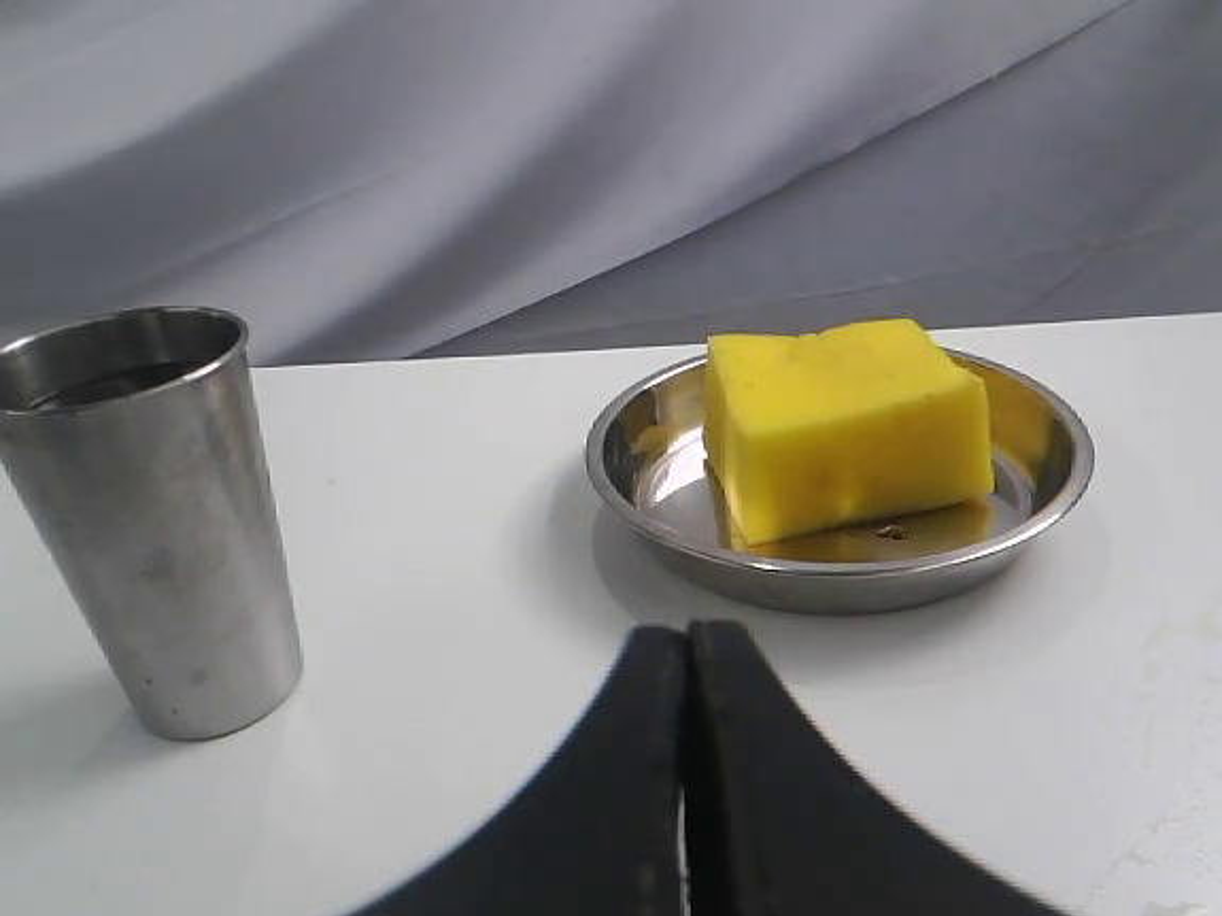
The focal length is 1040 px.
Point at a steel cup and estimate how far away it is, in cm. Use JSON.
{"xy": [156, 511], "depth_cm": 34.1}
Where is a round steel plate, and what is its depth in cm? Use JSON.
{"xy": [1046, 492], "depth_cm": 45.9}
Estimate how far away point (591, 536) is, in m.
0.492
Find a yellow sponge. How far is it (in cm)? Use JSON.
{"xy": [849, 426], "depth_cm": 44.9}
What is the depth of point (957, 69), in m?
1.012
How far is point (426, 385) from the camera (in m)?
0.664
